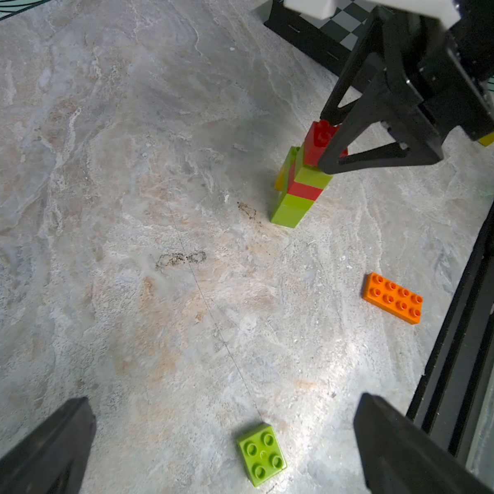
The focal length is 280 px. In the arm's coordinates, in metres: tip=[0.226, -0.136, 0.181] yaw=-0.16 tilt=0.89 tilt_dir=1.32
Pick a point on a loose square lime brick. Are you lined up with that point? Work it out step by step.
Loose square lime brick: pixel (260, 455)
Going straight down, the gripper lands at: (199, 392)
Gap right in the image ≈ 0.055 m
Gap up in the image ≈ -0.047 m
Image right, in the arm's axes = (cos(yaw), sin(yaw)) = (cos(-0.16), sin(-0.16)) = (0.987, -0.159)
Image up, in the arm's axes = (-sin(yaw), cos(yaw)) = (0.159, 0.987)
Move = gap right · image right + gap up · image up = 0.055 · (0.987, -0.159) + (-0.047) · (0.159, 0.987) = (0.047, -0.055) m
Target = tip + move = (0.226, -0.136) + (0.047, -0.055) = (0.273, -0.191) m
Distance to move = √(0.047² + (-0.055)²) = 0.072 m
Lined up (within 0.02 m)? 0.072 ≥ 0.02, so no
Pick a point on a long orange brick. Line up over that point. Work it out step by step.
Long orange brick: pixel (393, 299)
Going straight down, the gripper lands at: (199, 392)
Gap right in the image ≈ 0.219 m
Gap up in the image ≈ 0.089 m
Image right, in the arm's axes = (cos(yaw), sin(yaw)) = (cos(-0.16), sin(-0.16)) = (0.987, -0.159)
Image up, in the arm's axes = (-sin(yaw), cos(yaw)) = (0.159, 0.987)
Move = gap right · image right + gap up · image up = 0.219 · (0.987, -0.159) + 0.089 · (0.159, 0.987) = (0.230, 0.053) m
Target = tip + move = (0.226, -0.136) + (0.230, 0.053) = (0.456, -0.083) m
Distance to move = √(0.230² + 0.053²) = 0.236 m
Lined up already (within 0.02 m)? 0.236 ≥ 0.02, so no
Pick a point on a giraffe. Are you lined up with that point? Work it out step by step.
Giraffe: pixel (301, 184)
Going straight down, the gripper lands at: (199, 392)
Gap right in the image ≈ 0.095 m
Gap up in the image ≈ 0.181 m
Image right, in the arm's axes = (cos(yaw), sin(yaw)) = (cos(-0.16), sin(-0.16)) = (0.987, -0.159)
Image up, in the arm's axes = (-sin(yaw), cos(yaw)) = (0.159, 0.987)
Move = gap right · image right + gap up · image up = 0.095 · (0.987, -0.159) + 0.181 · (0.159, 0.987) = (0.123, 0.164) m
Target = tip + move = (0.226, -0.136) + (0.123, 0.164) = (0.349, 0.028) m
Distance to move = √(0.123² + 0.164²) = 0.205 m
Lined up (within 0.02 m)? 0.205 ≥ 0.02, so no
